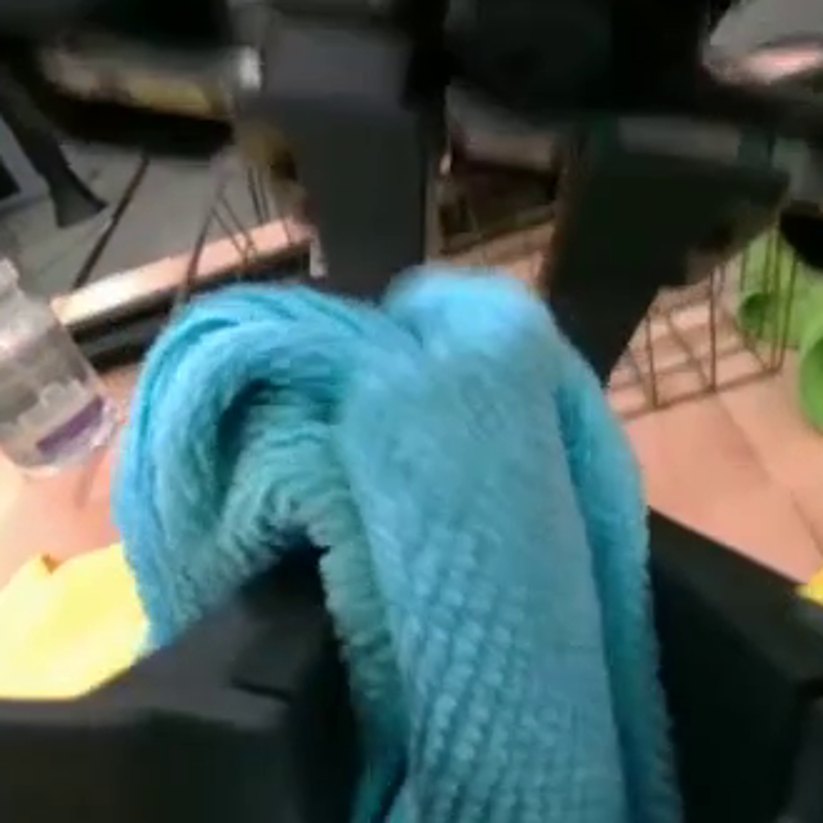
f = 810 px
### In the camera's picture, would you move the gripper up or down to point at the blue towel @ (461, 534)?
Up.

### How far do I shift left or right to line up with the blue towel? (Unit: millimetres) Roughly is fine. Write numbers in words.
Six millimetres left.

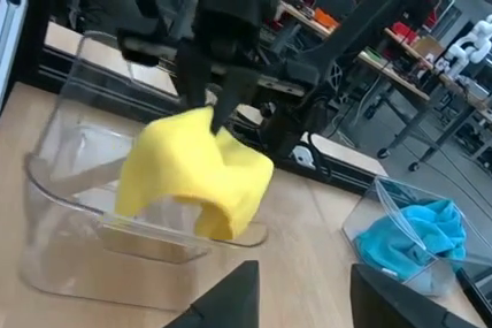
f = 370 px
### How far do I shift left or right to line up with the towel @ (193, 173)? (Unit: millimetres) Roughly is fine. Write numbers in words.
Sixty-two millimetres left.

